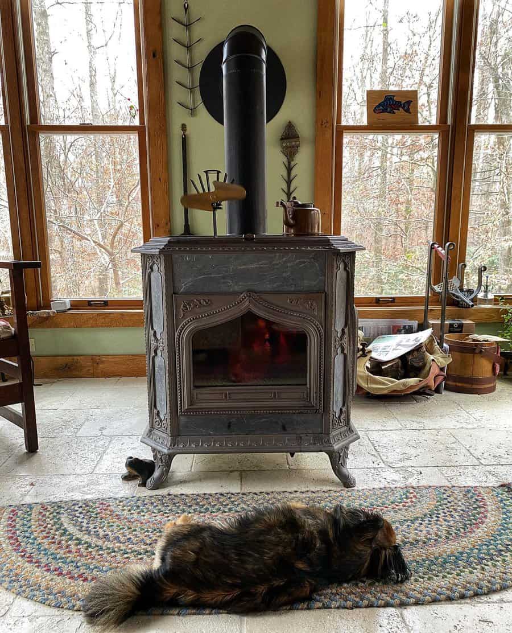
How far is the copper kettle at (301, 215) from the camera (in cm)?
208.6
